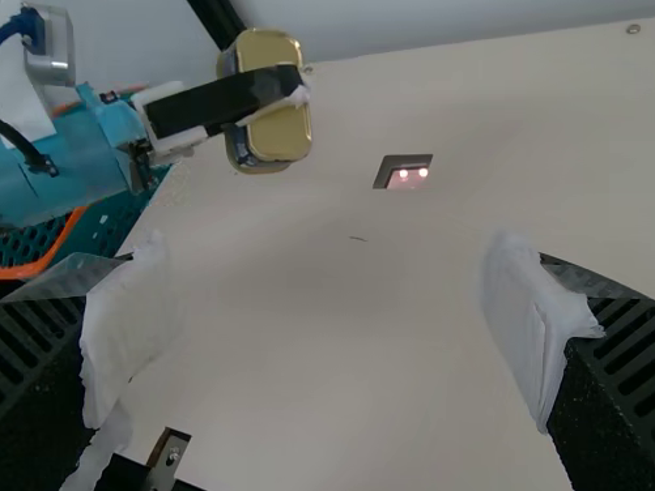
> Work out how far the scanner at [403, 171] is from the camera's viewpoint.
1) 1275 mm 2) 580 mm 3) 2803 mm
2) 580 mm
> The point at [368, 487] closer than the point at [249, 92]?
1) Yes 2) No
2) No
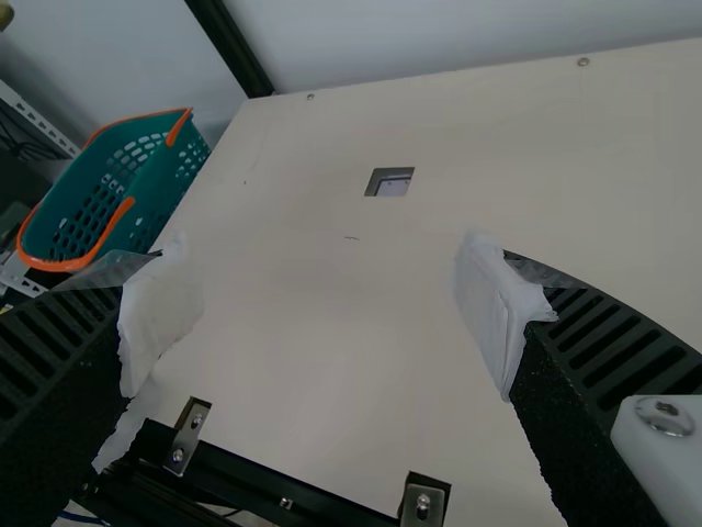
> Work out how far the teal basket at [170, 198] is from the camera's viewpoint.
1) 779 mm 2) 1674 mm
1) 779 mm
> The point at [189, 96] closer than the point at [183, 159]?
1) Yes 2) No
2) No
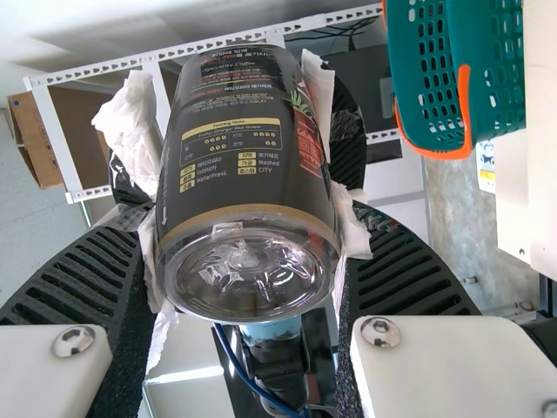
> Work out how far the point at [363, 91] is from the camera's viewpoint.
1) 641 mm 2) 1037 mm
2) 1037 mm
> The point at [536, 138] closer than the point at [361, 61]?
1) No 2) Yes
2) Yes
